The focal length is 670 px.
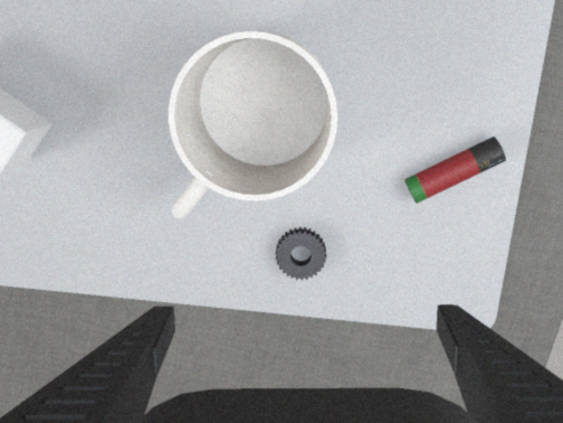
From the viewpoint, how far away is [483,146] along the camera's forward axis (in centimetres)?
43.2

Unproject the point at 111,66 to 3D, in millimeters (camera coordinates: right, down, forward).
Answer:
(-111, -95, 444)

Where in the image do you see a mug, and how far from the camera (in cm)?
[250, 118], 44.4 cm

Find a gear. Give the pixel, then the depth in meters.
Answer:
[295,264], 0.461 meters

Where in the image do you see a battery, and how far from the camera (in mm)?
(456, 169), 433 mm

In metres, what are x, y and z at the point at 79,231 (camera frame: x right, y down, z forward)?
(-0.139, 0.013, 0.474)

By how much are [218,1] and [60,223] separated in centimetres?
18.6

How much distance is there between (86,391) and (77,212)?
1.170 feet

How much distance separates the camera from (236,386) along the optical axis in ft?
1.648

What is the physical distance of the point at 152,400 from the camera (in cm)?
50.8

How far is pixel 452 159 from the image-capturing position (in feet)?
1.432

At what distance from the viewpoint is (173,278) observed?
480 mm

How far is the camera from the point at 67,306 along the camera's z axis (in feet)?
1.612

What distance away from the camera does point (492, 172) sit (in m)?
0.451

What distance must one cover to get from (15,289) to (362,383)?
0.850 feet

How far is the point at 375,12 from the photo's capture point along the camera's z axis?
428 mm

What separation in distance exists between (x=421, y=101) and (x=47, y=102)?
248mm
